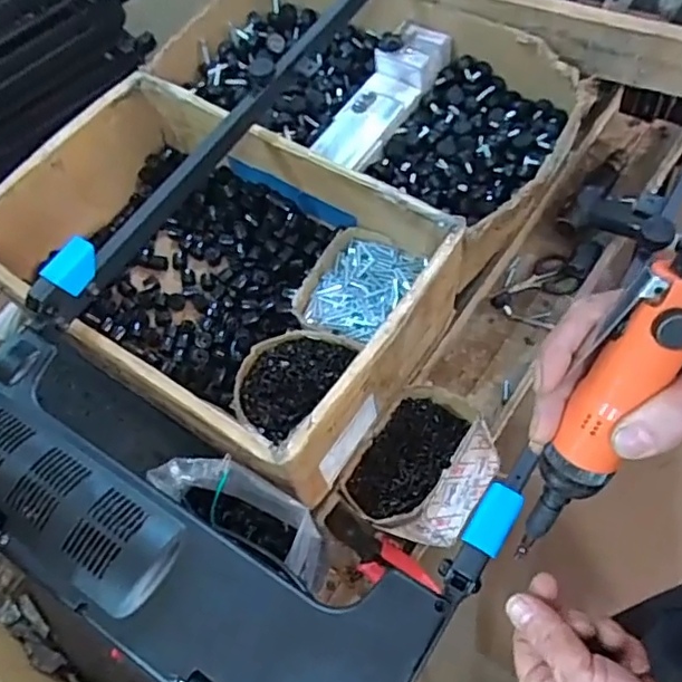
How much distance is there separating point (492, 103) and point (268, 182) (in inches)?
13.93

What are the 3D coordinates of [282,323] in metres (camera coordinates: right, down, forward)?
(-0.076, -0.023, 0.844)

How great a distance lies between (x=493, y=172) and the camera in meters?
0.923

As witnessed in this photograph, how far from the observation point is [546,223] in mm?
957

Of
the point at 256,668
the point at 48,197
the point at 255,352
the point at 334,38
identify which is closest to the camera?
the point at 256,668

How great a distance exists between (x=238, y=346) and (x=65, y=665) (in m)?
0.399

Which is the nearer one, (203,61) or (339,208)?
(339,208)

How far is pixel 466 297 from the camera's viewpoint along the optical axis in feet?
2.926

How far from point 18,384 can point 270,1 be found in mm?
813

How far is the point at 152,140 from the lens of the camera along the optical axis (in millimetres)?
988

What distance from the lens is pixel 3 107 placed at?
4.884 feet

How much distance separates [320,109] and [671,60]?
0.497 metres

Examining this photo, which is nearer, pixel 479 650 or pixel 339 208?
pixel 339 208

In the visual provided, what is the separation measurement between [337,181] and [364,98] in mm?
235

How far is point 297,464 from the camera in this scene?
2.091ft

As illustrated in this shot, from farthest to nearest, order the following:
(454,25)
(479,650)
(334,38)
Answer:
(479,650), (334,38), (454,25)

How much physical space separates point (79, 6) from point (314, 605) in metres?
1.503

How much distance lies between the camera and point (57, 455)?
0.564 m

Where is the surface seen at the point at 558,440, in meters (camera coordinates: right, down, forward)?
(0.122, 0.056, 0.357)

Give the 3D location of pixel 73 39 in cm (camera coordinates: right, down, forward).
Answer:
(-61.5, -69.0, 152.3)

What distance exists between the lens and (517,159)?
921mm

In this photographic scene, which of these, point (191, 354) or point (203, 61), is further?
point (203, 61)

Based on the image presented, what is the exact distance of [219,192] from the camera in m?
0.949
